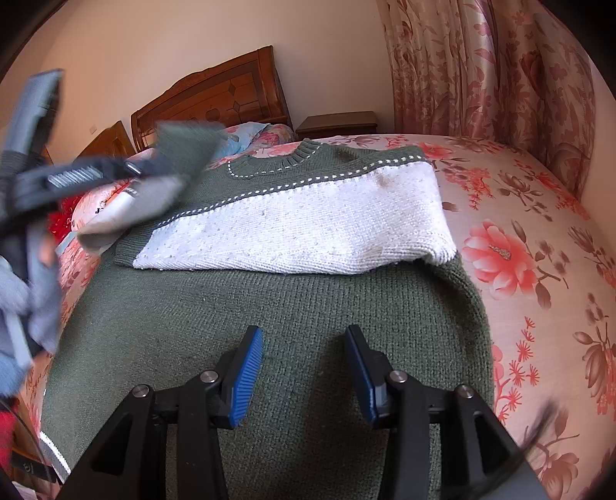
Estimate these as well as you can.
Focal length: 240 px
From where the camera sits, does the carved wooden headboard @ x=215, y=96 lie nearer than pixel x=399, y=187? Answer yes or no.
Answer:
No
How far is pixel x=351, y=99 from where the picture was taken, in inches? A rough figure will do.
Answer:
Close to 50 in.
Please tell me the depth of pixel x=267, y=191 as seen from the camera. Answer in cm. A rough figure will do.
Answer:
That's 23 cm.
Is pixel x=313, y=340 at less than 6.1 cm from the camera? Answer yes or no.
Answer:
No
